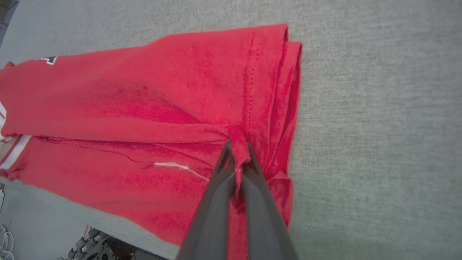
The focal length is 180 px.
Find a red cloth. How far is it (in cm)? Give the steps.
Location: (130, 113)
Edge pixels: (144, 46), (163, 239)
Span in pixels = √((163 − 144)² + (239 − 46)²) = 194 px
Real span ≈ 14.0 cm
Depth = focal length × real span / span in pixels = 180 × 14.0 / 194 = 13.0 cm
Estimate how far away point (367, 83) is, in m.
0.088
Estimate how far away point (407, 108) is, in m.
0.081
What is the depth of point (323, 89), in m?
0.095
